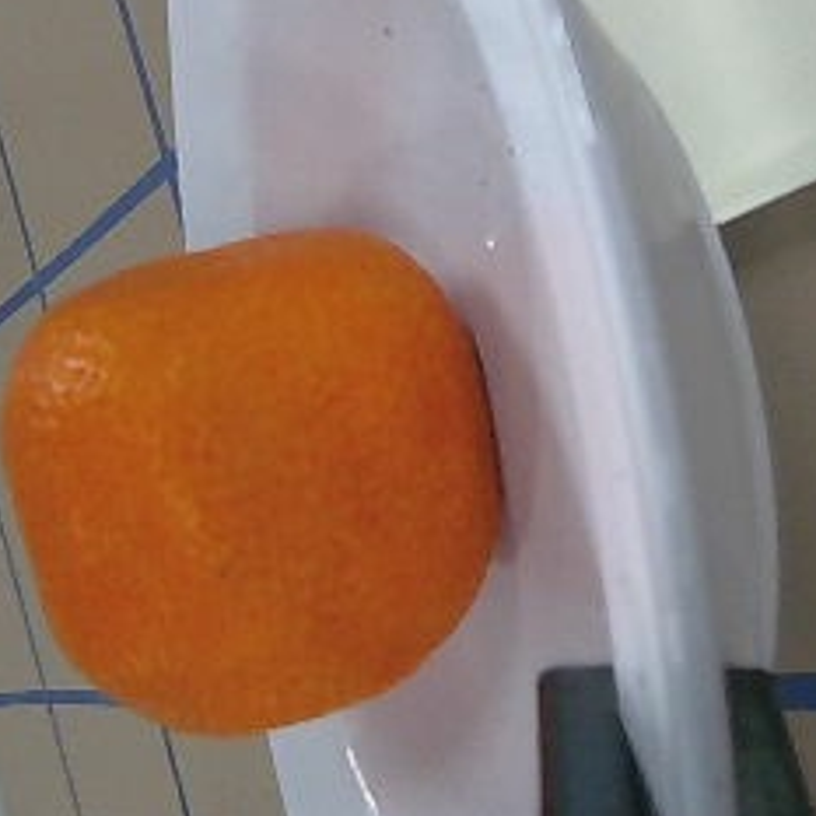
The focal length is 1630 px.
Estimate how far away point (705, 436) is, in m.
0.139
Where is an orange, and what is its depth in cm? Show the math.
Pixel: (243, 429)
Opposite edges: (26, 537), (490, 431)
Size in the image = sqrt((490 - 26)^2 + (537 - 431)^2) = 476 px
Real size ≈ 7.0 cm
Distance = focal length * real size / size in the image = 1630 * 7.0 / 476 = 24.0 cm
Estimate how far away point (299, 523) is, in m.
0.234
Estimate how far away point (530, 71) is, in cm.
14.6
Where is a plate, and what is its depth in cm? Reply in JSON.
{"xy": [393, 64], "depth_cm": 24.8}
